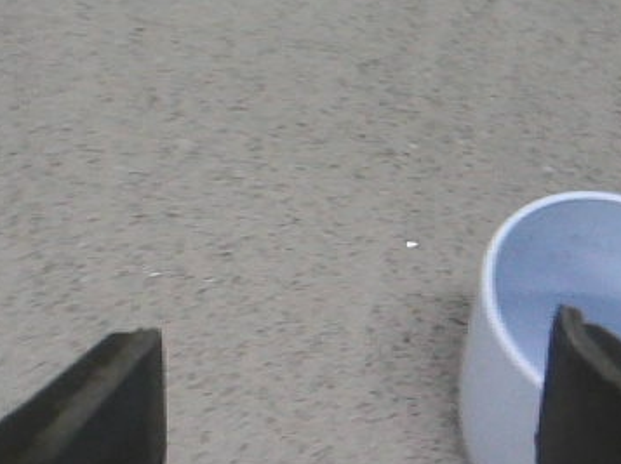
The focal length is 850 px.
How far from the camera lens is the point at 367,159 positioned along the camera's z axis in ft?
1.351

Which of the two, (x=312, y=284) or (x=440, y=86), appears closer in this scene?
(x=312, y=284)

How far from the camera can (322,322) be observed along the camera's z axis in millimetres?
358

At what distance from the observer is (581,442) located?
103 mm

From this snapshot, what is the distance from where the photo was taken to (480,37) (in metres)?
0.469

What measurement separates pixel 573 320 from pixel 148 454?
0.187 feet

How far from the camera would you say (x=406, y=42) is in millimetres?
463

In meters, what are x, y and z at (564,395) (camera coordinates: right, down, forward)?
(0.032, 0.021, 0.108)

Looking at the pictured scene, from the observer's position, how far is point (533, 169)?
412 millimetres

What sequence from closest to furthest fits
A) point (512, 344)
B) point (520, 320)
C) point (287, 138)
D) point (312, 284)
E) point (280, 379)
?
point (512, 344), point (520, 320), point (280, 379), point (312, 284), point (287, 138)

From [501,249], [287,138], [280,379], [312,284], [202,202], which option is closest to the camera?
[501,249]

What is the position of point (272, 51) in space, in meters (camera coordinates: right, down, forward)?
(-0.021, -0.097, 0.455)

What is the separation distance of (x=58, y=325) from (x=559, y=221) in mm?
203

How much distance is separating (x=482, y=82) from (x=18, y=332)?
258mm

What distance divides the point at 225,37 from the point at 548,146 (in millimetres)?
181

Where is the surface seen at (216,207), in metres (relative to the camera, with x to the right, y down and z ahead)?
(-0.043, -0.011, 0.391)

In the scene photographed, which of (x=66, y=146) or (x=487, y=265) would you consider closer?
(x=487, y=265)

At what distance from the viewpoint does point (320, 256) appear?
37.7 centimetres

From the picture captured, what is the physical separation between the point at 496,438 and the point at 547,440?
0.563 ft

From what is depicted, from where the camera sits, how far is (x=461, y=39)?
0.467 m

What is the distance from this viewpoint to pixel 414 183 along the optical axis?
40.4cm

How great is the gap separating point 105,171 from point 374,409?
168 mm
